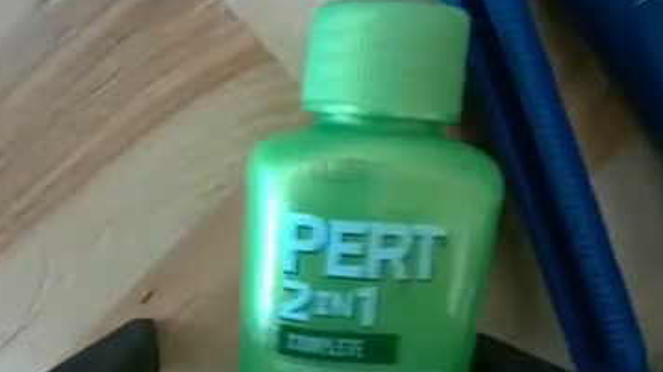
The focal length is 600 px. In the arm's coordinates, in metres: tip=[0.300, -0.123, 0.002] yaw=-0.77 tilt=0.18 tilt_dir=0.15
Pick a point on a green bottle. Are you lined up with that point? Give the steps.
Green bottle: at (369, 311)
Spot straight below the gripper: (299, 347)
Offset right in the image ≈ 0.002 m
Offset up in the image ≈ 0.016 m
Image right, in the arm's axes = (cos(yaw), sin(yaw)) = (cos(-0.77), sin(-0.77)) = (0.718, -0.696)
Image up, in the arm's axes = (-sin(yaw), cos(yaw)) = (0.696, 0.718)
Move = offset right × image right + offset up × image up = 0.002 × (0.718, -0.696) + 0.016 × (0.696, 0.718) = (0.013, 0.010) m
Goal = tip + move = (0.300, -0.123) + (0.013, 0.010) = (0.313, -0.113) m
Distance to move = √(0.013² + 0.010²) = 0.016 m
Lined up (within 0.02 m)? 0.016 < 0.02, so yes
